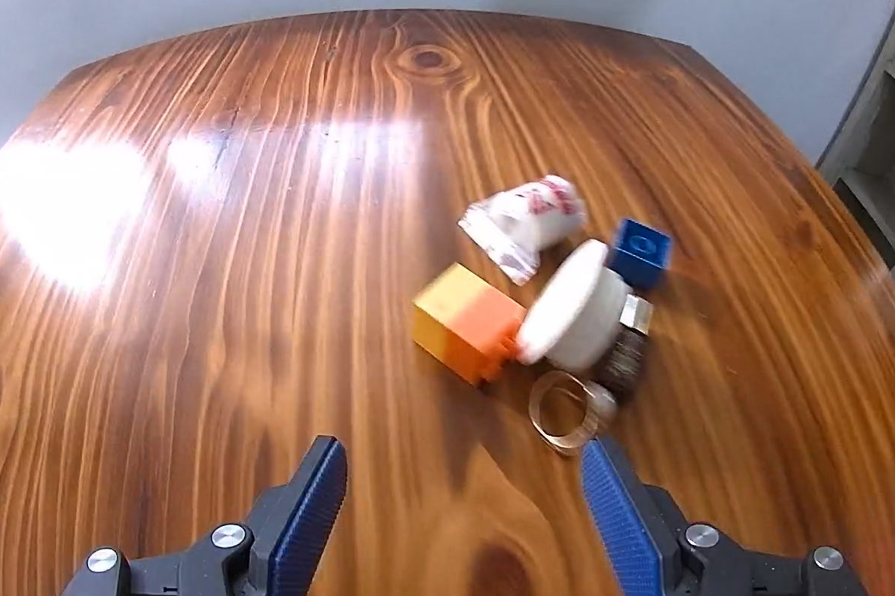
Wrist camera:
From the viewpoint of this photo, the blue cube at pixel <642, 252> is 25.2 cm away.
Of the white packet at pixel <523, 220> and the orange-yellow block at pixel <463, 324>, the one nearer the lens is the orange-yellow block.
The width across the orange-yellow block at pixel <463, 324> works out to 5.0 cm.
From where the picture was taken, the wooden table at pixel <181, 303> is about 22.8 cm away.
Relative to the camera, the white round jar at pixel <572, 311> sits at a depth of 18.2 cm.
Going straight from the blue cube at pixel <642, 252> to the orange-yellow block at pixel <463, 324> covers 12.4 cm.
